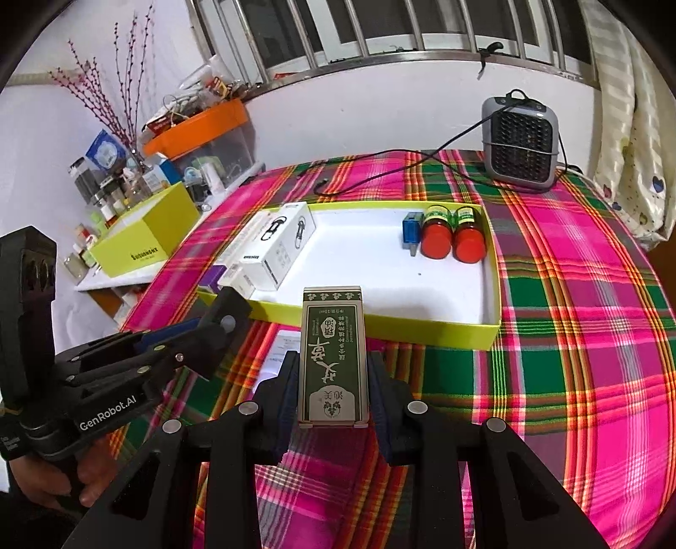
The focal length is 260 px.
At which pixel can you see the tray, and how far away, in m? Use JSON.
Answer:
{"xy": [380, 332], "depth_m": 0.189}

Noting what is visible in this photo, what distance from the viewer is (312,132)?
63.1cm

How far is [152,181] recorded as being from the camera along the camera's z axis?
0.54 metres

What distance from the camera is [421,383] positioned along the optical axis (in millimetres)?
166

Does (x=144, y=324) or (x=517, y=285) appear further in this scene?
(x=144, y=324)

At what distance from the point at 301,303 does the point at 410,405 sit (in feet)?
0.58

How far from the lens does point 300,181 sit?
18.51 inches

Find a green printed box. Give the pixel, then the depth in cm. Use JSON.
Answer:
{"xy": [333, 359], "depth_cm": 11.5}

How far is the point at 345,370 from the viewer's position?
111 millimetres

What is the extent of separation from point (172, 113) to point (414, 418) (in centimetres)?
70.3

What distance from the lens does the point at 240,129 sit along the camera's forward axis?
23.59 inches

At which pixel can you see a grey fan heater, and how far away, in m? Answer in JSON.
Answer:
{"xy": [521, 143], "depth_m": 0.248}

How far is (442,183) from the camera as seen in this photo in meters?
0.34

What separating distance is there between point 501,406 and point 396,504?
0.304ft

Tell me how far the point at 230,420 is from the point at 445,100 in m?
0.73

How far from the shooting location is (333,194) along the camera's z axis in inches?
14.72

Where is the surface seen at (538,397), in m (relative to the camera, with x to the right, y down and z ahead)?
(0.139, 0.074, 0.128)

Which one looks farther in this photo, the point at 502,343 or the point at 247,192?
the point at 247,192

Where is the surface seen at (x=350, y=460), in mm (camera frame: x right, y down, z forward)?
(9, 110, 142)

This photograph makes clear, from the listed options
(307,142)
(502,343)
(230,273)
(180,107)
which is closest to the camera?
(502,343)
